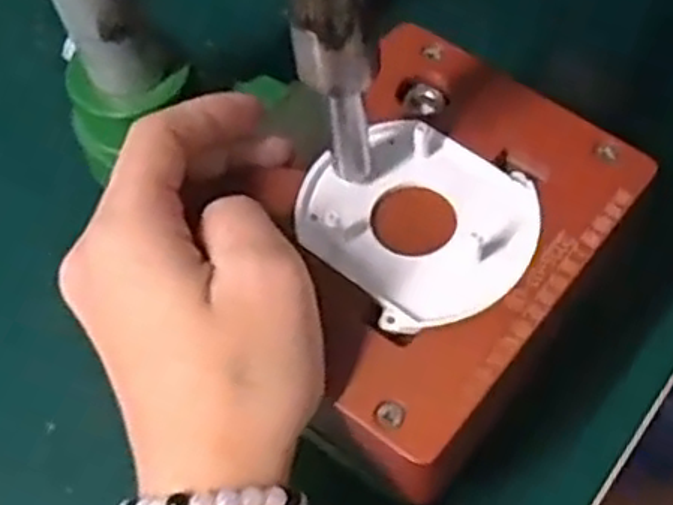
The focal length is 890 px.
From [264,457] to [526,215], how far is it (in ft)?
0.34

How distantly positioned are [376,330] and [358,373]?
0.01 m

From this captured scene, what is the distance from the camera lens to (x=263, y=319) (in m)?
0.22

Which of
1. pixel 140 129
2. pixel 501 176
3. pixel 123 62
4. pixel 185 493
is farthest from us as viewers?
pixel 123 62

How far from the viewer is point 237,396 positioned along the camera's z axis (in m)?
0.22

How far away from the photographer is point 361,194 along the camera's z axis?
10.63 inches

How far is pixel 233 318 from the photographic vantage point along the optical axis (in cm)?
21.7

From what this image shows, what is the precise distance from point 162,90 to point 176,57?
0.042ft

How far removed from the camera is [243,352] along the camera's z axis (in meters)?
0.22

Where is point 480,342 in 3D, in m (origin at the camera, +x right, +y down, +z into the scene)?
(0.039, 0.024, 0.239)

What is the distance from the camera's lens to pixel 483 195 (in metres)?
0.27

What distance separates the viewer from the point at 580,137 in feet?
0.89

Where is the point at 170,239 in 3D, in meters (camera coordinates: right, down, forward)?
(-0.041, -0.003, 0.227)

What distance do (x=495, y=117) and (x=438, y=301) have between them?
0.07 metres

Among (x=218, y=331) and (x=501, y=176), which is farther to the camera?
(x=501, y=176)

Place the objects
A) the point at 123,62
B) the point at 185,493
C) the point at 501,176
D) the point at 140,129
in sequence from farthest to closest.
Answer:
the point at 123,62
the point at 501,176
the point at 140,129
the point at 185,493

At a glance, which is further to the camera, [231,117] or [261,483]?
[231,117]

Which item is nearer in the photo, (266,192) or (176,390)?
(176,390)

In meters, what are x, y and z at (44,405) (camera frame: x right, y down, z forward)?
(-0.099, 0.053, 0.319)

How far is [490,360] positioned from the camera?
23.6cm

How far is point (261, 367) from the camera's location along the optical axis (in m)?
0.22

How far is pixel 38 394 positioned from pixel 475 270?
16.4 centimetres

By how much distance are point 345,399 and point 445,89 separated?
0.11 metres
